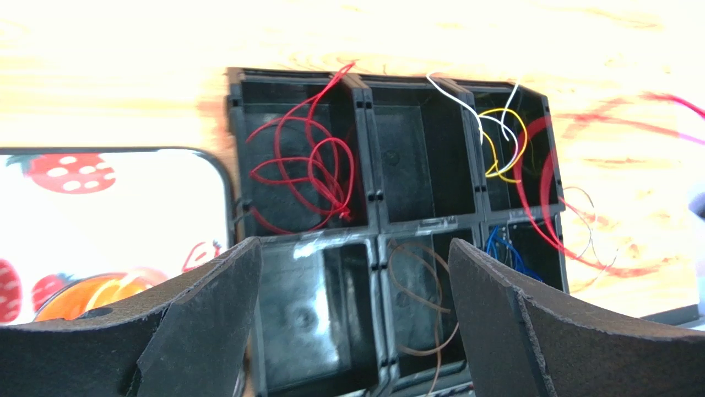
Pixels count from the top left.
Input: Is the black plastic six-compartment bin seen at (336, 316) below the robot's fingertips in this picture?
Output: Yes.
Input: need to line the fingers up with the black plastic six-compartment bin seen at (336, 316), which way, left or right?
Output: I'd say left.
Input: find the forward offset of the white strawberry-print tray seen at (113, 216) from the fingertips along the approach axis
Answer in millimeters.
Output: That'd be 116 mm.
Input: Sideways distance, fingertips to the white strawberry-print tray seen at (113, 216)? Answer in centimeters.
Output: Looks like 22.5 cm to the left.
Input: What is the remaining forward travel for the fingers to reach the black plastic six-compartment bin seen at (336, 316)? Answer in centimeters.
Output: Around 7.5 cm to go.
